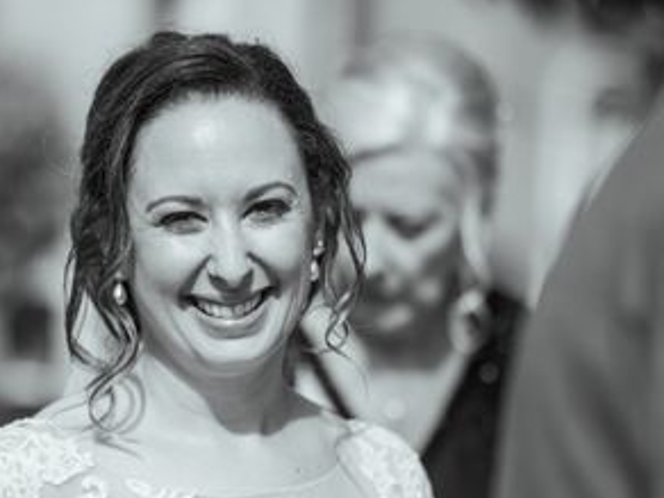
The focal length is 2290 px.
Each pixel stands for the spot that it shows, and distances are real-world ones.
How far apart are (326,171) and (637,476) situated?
1.53 m

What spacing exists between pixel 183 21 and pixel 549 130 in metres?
6.10

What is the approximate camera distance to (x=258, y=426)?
3.33m

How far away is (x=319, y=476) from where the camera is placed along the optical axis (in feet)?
11.0

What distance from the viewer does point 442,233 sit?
14.3ft

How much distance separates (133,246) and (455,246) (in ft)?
4.36

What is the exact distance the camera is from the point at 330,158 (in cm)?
339

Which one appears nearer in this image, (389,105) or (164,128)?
(164,128)

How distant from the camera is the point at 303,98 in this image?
3.39 metres

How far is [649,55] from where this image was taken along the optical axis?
10167 mm

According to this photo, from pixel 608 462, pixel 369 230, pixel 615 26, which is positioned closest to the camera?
pixel 608 462

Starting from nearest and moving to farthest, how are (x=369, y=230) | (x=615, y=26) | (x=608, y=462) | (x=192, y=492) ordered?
(x=608, y=462) < (x=192, y=492) < (x=369, y=230) < (x=615, y=26)

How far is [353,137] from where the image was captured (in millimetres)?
4424

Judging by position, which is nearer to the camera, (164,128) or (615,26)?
(164,128)

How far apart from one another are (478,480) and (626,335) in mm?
2420

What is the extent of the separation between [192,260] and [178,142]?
175 millimetres

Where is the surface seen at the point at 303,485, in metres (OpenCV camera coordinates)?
(-0.04, 0.34, 3.30)

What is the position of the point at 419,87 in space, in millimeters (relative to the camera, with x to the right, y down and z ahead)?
(168, -311, 4449)

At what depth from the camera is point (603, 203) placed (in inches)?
78.3

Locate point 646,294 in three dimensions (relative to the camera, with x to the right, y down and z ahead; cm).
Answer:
(26, 4, 192)

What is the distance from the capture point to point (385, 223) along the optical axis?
434 centimetres

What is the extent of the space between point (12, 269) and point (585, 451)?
1721cm

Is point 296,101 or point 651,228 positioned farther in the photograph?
point 296,101
